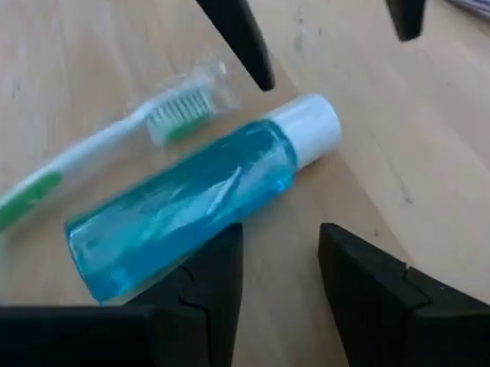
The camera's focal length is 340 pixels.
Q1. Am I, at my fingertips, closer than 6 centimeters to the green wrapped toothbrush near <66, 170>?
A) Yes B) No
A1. B)

